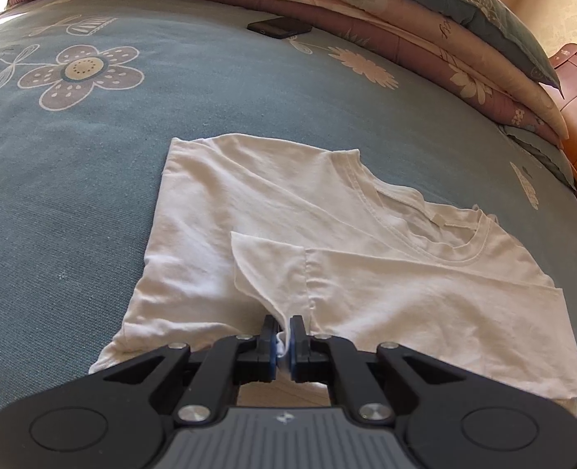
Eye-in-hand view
**Question:** Quick check: how far is the spot at column 237, row 215 from the spot at column 143, row 122 (cm)? Reply in plain English.
**Answer:** Best guess: 13.5 centimeters.

**Question:** Quick check: how far is the spot at column 288, row 164 from the spot at column 363, row 208 (cm)? Reply in plain English.
**Answer:** Best guess: 7.3 centimeters.

**Question:** Quick check: how far is the spot at column 419, row 79 from the spot at column 35, row 163 (cm)? Reply in plain English.
**Answer:** Best guess: 76.7 centimeters.

**Question:** Is it the case that the spot at column 143, row 122 lies farther from the camera than the spot at column 237, row 215? Reply YES or NO.
**Answer:** YES.

